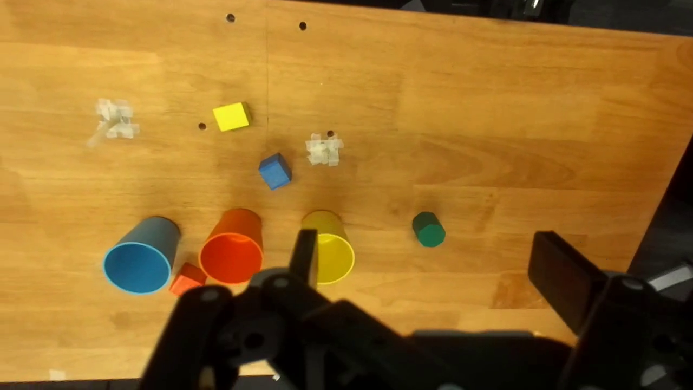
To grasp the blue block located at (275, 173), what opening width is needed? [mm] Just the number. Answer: 36
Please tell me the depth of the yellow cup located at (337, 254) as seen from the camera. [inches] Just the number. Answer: 21.5
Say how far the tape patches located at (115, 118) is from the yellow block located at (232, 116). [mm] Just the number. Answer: 145
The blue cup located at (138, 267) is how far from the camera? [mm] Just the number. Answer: 516
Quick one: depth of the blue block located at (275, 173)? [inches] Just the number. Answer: 19.6
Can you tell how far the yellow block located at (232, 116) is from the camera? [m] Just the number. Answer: 0.465
